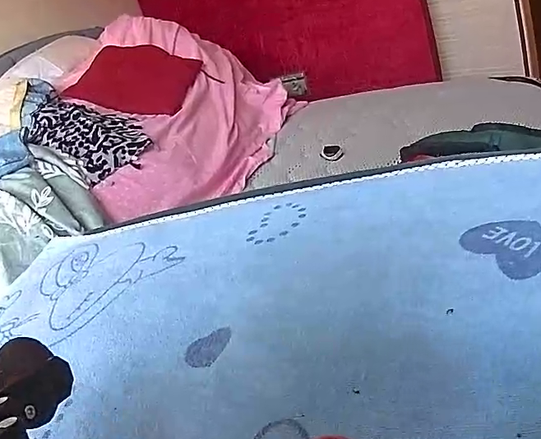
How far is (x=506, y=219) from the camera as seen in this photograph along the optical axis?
35.7 cm

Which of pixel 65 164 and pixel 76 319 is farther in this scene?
pixel 65 164

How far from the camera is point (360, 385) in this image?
0.845 feet

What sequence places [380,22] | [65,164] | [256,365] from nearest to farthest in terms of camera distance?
[256,365] → [65,164] → [380,22]

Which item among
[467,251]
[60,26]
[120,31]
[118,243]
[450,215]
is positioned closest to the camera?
[467,251]

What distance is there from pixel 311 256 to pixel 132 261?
191mm

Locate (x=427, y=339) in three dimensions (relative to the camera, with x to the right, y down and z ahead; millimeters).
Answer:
(89, 66, 271)

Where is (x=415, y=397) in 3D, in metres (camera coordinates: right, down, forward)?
(0.074, 0.089, 0.238)

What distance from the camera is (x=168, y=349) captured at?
0.34m

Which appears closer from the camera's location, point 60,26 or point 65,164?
point 65,164

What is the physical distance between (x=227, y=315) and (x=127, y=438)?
11.5cm

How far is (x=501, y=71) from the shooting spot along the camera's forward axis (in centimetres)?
299.5

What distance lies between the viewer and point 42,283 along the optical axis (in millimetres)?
526

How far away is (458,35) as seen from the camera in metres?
2.94

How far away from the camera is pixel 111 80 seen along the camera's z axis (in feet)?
5.74

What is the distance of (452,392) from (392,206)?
0.722 ft

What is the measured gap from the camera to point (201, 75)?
6.340ft

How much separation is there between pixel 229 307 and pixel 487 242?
0.19 metres

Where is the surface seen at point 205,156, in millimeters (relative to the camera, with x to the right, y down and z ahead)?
(-202, -199, 1564)

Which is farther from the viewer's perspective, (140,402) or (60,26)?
(60,26)

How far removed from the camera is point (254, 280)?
38.5cm

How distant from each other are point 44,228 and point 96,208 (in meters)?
0.14

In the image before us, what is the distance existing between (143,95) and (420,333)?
162.2 cm
